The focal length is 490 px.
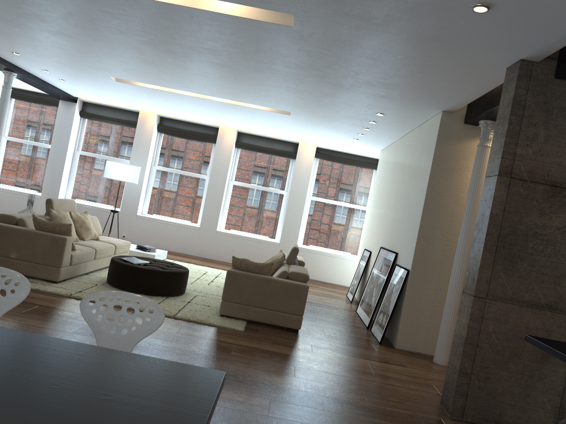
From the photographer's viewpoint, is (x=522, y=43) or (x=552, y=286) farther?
(x=552, y=286)

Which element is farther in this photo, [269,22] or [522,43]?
[269,22]

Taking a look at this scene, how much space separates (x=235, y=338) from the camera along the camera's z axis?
16.8ft

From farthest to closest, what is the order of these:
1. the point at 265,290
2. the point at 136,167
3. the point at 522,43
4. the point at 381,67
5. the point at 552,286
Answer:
the point at 136,167 > the point at 265,290 > the point at 381,67 > the point at 552,286 > the point at 522,43

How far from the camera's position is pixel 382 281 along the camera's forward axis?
706 cm

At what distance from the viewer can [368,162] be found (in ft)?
37.2

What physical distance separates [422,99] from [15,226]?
512 cm

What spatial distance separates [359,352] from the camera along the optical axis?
5536mm

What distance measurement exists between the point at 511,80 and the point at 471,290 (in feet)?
5.87

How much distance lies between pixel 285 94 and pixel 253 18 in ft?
8.36

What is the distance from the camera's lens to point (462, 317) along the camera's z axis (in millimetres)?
4145

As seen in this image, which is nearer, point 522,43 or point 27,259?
point 522,43

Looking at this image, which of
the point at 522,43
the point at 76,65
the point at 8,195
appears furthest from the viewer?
the point at 8,195

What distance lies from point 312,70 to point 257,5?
1.59m

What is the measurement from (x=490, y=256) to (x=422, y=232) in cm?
205

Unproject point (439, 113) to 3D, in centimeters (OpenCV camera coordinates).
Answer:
(196, -124, 614)

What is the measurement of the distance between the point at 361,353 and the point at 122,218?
732cm

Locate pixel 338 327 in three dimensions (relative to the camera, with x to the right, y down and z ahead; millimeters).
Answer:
(754, 1565, 6656)

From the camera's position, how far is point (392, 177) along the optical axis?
8.29 m

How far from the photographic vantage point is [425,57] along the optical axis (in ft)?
14.3

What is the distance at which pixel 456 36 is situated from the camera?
3.81m

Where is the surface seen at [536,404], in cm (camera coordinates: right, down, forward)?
(206, 157, 399)

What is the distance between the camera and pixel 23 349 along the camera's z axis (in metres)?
1.78
